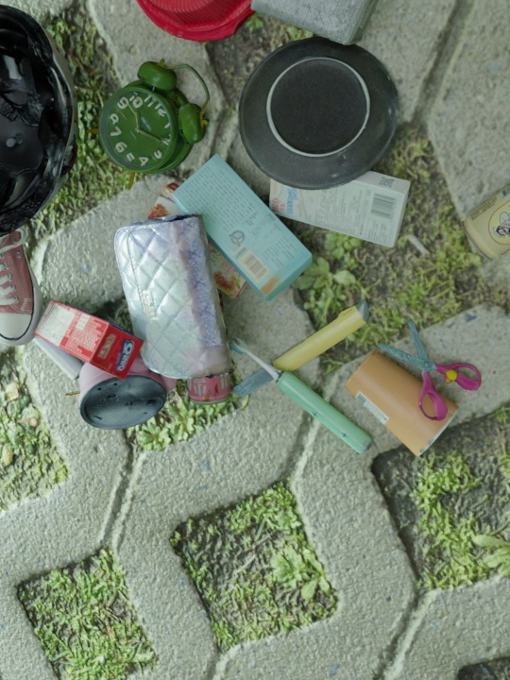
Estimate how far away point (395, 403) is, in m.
1.01
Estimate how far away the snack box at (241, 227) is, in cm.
103.7
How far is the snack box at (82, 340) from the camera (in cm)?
111.1
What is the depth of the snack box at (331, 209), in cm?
99.9
